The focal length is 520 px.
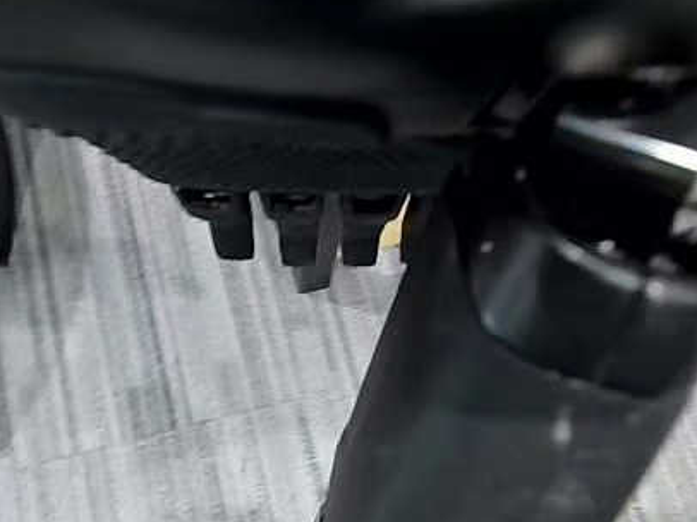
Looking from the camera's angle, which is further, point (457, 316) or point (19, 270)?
point (19, 270)

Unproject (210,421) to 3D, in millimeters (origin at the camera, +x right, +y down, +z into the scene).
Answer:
(-156, 181, 575)

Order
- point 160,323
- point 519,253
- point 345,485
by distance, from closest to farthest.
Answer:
point 519,253
point 345,485
point 160,323

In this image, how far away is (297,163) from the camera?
0.073m

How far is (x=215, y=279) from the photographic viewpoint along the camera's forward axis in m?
0.638

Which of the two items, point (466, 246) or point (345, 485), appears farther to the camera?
point (345, 485)

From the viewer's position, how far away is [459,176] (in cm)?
5.8

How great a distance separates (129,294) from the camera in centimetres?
62.3

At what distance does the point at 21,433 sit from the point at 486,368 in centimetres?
65.1

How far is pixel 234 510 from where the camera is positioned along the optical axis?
54.2 centimetres

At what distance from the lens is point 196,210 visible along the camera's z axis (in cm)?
12.2

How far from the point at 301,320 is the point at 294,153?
0.567 metres

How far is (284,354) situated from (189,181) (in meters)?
0.545

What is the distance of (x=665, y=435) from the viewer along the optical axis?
0.052 m

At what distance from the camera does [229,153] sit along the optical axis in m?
0.070

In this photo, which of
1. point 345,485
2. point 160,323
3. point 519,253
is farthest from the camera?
point 160,323

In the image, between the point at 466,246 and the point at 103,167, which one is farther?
the point at 103,167

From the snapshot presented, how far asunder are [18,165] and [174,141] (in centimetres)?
72.7

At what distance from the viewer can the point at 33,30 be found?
0.163 feet

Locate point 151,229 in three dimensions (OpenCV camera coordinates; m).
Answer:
(-0.242, -0.038, 0.656)

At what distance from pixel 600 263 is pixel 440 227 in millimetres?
17

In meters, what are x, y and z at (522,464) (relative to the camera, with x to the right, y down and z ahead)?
(0.019, 0.022, 0.054)

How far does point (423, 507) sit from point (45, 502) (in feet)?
2.030
